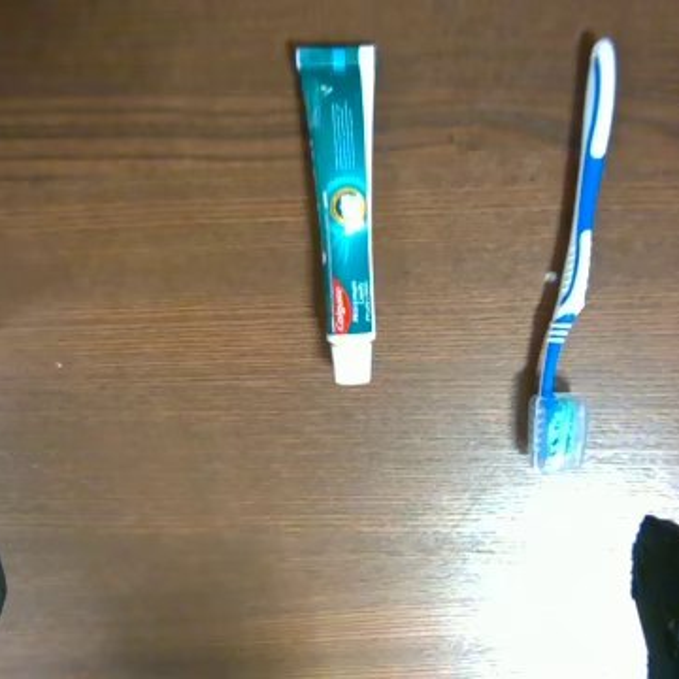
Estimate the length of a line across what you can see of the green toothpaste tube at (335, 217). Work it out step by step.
Physical size ≈ 14.5 cm
Endpoints: (335, 46), (335, 378)
Size in pixels = 378 − 46 = 332 px
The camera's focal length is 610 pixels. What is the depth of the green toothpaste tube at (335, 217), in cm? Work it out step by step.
Depth = focal length × physical size ÷ size in pixels = 610 × 14.5 ÷ 332 = 26.6 cm
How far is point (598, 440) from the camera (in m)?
0.29
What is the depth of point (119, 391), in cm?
29.7
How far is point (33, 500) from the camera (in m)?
0.31
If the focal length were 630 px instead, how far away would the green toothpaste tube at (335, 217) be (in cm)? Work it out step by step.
Depth = focal length × physical size ÷ size in pixels = 630 × 14.5 ÷ 332 = 27.5 cm
